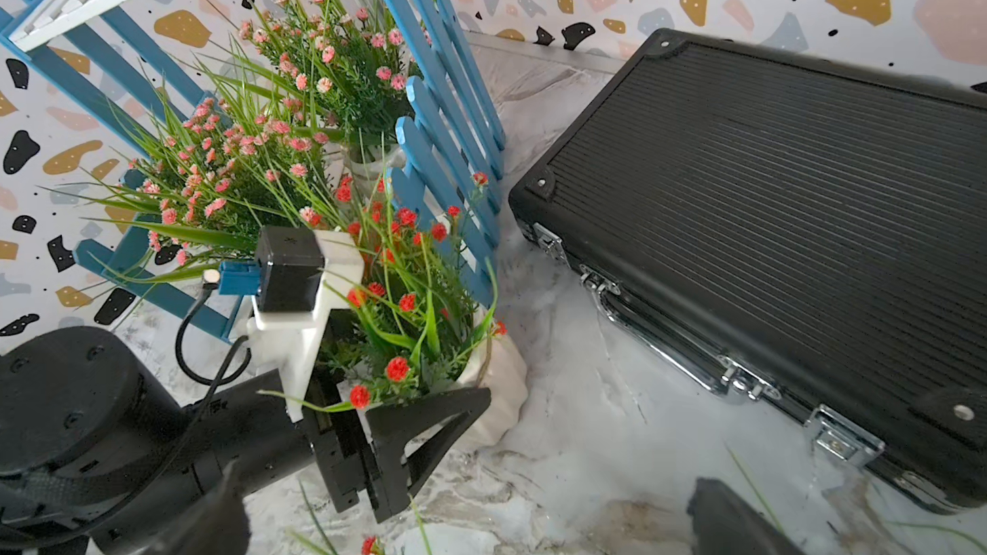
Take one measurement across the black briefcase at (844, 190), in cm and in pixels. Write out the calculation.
Actual size ≈ 21.5 cm
Endpoints: (734, 397), (904, 79)
Apparent size = √((904 - 734)² + (397 - 79)²) = 361 px
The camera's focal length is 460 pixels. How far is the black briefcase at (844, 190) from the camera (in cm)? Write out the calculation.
Depth = focal length · actual size / apparent size = 460 · 21.5 / 361 = 27.4 cm
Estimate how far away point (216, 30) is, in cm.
62.3
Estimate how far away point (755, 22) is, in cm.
38.9
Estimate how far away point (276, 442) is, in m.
0.236
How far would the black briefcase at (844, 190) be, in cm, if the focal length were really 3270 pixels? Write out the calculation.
Depth = focal length · actual size / apparent size = 3270 · 21.5 / 361 = 194.8 cm
